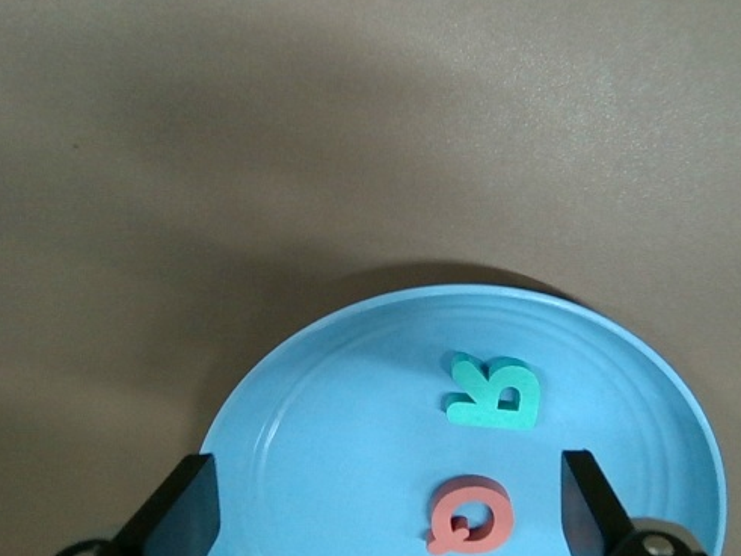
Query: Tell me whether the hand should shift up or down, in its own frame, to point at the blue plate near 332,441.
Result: Down
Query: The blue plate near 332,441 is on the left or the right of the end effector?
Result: Left
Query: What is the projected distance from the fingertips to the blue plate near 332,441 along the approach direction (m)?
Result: Roughly 0.06 m
